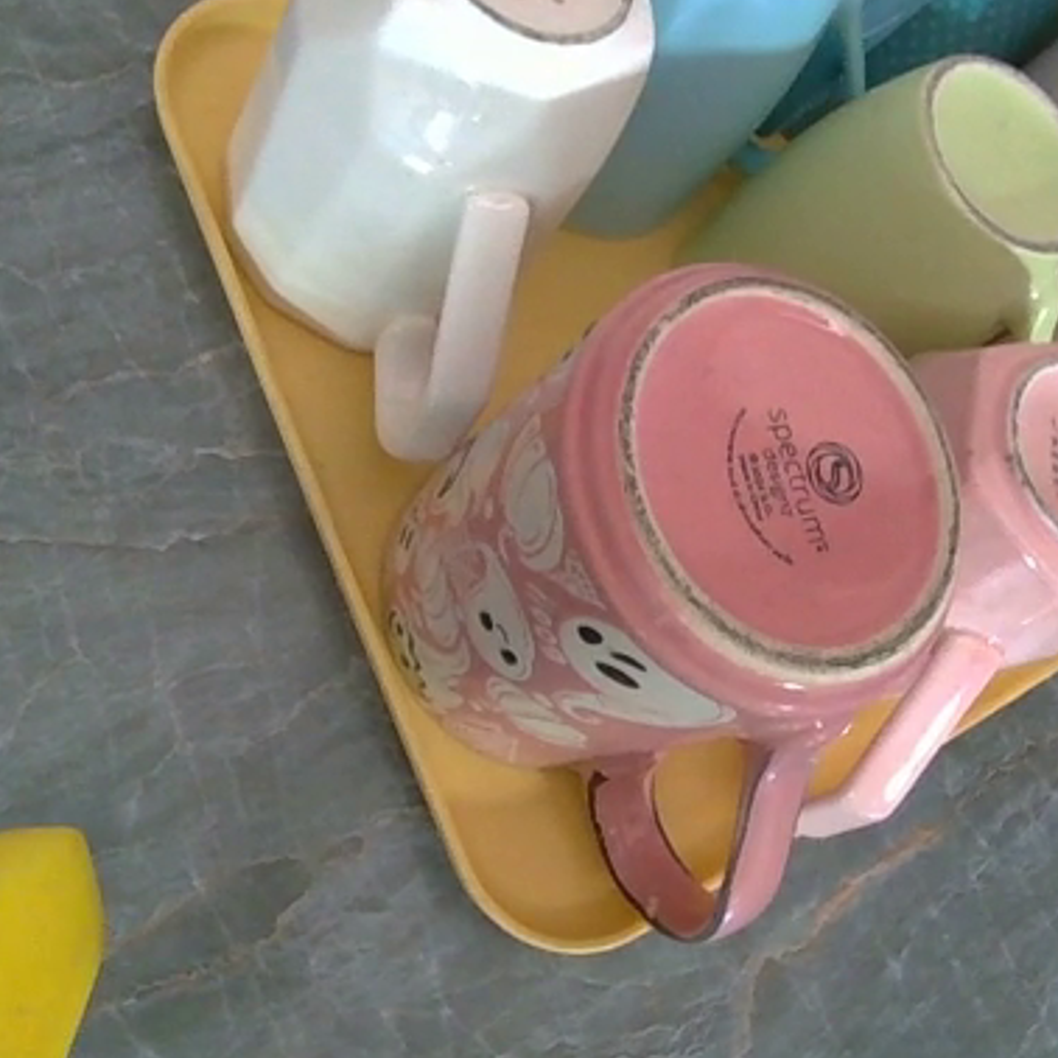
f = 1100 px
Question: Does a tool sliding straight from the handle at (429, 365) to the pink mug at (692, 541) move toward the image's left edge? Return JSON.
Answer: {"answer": "no"}

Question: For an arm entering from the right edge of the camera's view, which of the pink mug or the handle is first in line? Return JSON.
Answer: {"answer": "the pink mug"}

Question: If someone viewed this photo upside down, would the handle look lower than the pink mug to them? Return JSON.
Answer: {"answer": "yes"}

